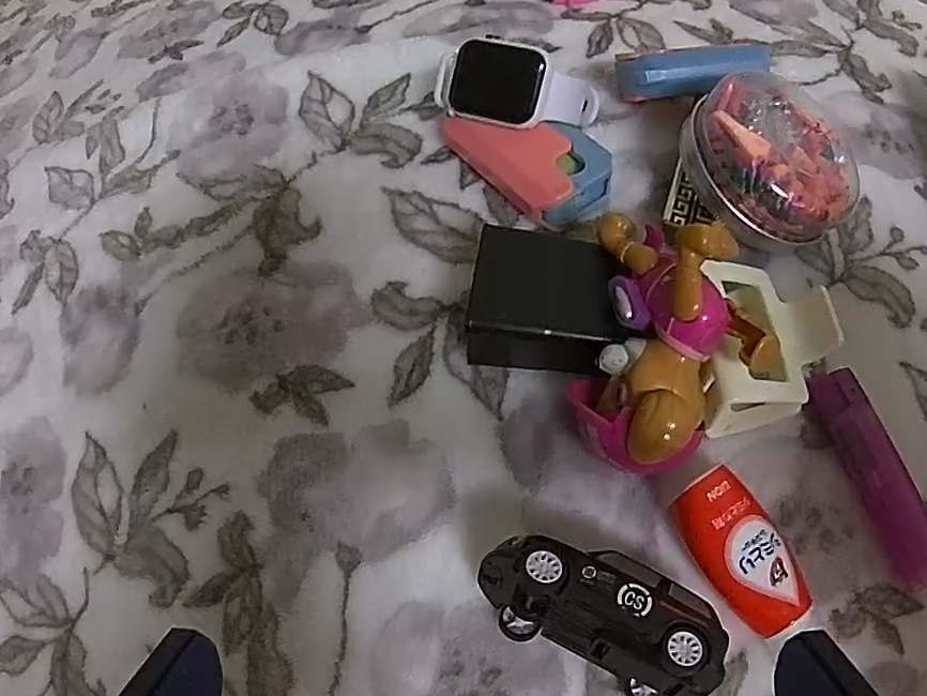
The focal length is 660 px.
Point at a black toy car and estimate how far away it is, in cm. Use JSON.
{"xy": [606, 608], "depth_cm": 16.8}
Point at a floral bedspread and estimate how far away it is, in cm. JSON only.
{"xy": [112, 357], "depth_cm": 23.9}
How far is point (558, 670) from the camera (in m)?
0.191
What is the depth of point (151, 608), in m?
0.205
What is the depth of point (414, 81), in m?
0.275
